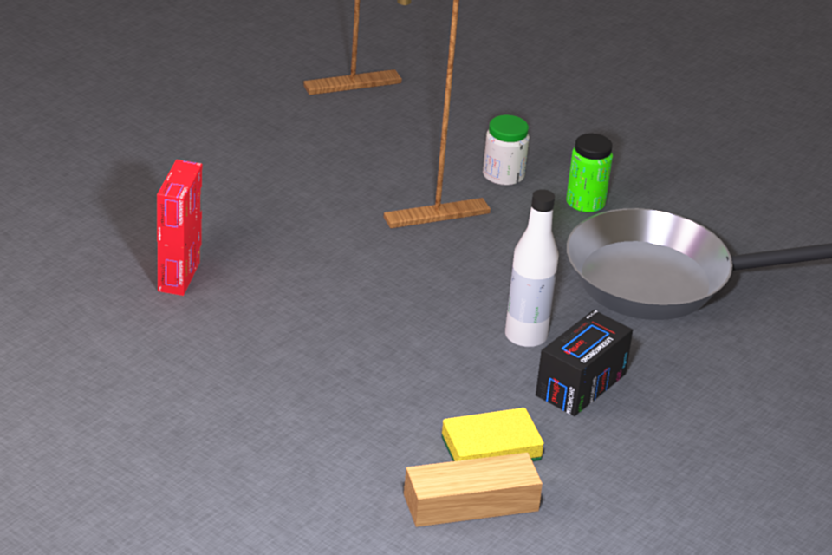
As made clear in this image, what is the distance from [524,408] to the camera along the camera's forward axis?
2.679 meters

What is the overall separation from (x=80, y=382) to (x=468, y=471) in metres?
0.543

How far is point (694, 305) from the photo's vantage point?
2895 millimetres

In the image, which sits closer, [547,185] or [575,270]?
[575,270]

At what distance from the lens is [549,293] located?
2795 millimetres

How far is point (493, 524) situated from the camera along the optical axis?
2.540 metres

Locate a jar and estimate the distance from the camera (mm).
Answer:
[506, 150], 3119 mm

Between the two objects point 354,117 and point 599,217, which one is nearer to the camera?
point 599,217

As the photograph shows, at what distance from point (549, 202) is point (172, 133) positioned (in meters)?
0.761

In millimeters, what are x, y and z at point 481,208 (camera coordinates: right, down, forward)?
(99, -104, 3086)

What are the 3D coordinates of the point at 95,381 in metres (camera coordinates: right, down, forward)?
(-0.424, 0.137, 2.713)

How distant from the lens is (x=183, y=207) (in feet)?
9.152

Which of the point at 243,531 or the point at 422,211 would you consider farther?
the point at 422,211

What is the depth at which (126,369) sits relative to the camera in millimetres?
2736

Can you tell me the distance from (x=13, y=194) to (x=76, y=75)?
360 mm

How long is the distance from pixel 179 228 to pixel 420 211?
0.421 m

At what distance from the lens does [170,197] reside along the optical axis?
2784 mm

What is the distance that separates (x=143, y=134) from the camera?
3210 millimetres
